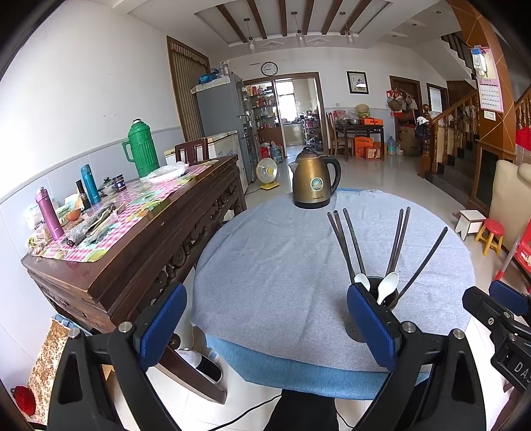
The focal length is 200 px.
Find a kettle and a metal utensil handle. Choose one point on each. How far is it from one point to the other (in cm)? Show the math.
Kettle: pixel (312, 189), depth ≈ 75.3 cm
Metal utensil handle: pixel (401, 214), depth ≈ 29.1 cm
Difference across the image ≈ 13.4 cm
Depth difference = 75.3 - 29.1 = 46.2 cm
Straight-line distance = √(difference across the image² + depth difference²) = √(13.4² + 46.2²) = 48.1 cm
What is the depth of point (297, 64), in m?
3.411
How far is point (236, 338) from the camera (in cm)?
35.7
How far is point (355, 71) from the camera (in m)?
3.279
